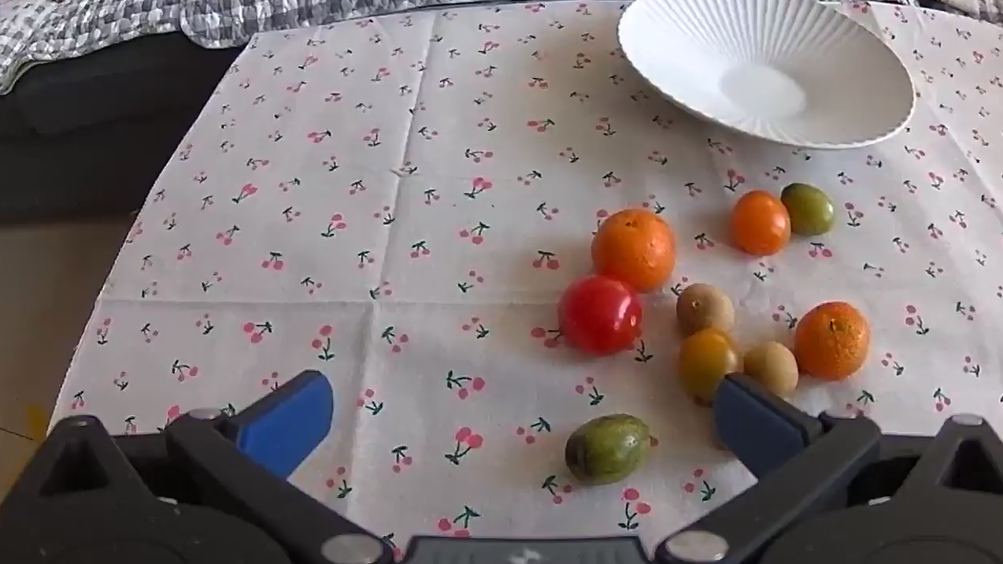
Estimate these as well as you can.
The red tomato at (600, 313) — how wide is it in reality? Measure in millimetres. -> About 38 millimetres, judging by the image.
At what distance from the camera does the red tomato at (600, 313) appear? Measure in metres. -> Roughly 0.255 metres from the viewpoint.
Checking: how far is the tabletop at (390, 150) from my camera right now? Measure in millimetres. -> 372 millimetres.
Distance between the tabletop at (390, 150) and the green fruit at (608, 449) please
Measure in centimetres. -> Best guess: 24.0 centimetres.
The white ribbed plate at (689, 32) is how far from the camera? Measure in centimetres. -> 41.1 centimetres, roughly.
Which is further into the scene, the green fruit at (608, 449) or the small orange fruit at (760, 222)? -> The small orange fruit is more distant.
